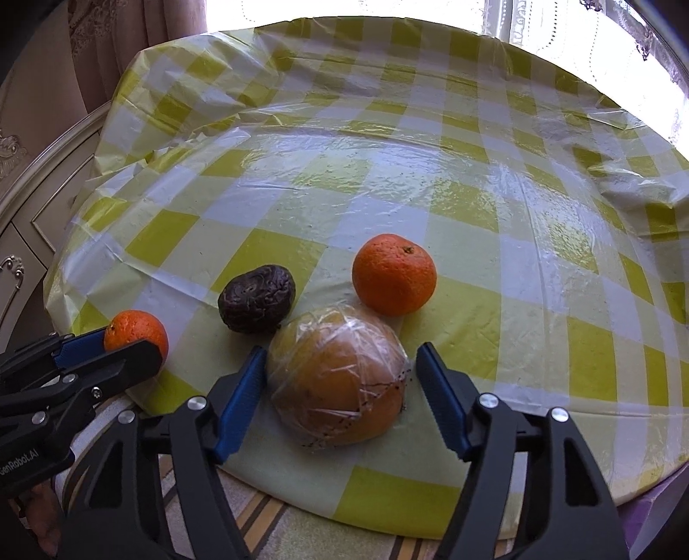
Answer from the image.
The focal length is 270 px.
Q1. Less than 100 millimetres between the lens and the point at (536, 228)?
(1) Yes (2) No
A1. 2

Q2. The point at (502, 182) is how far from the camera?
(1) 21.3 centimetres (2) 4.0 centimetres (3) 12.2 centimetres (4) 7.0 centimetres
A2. 1

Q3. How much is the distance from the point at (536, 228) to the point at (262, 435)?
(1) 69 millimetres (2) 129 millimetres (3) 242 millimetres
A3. 3

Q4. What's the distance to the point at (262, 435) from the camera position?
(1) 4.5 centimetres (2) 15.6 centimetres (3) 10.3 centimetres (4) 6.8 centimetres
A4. 3

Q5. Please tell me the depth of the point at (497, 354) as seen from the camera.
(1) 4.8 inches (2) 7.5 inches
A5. 1

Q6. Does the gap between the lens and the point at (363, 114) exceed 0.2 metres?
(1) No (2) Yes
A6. 2

